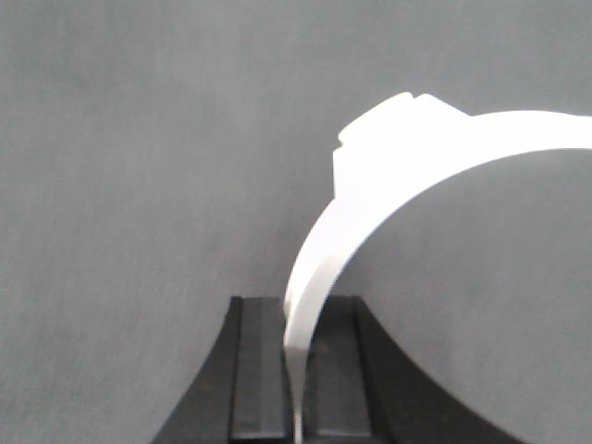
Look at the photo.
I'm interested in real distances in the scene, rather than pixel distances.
- How long would a straight line from pixel (233, 400) to pixel (119, 326) be? Roughly is fine.
- About 26 cm
- From where this photo was taken, how far away is pixel (19, 318)? Roughly is fine.
- About 32 cm
- Give the depth of pixel (133, 240) relative to the camera. Roughly is fine.
- About 35 cm
- Can you tell if pixel (233, 400) is closer to the camera than pixel (42, 180)? True or false?
- True
- What is the depth value of pixel (119, 326)? Roughly is fine.
- About 32 cm
- Which is the more faraway one, pixel (321, 235) or pixel (567, 231)?
- Pixel (567, 231)
- Using depth, how far is pixel (42, 180) from pixel (321, 235)? Roughly is fine.
- About 36 cm
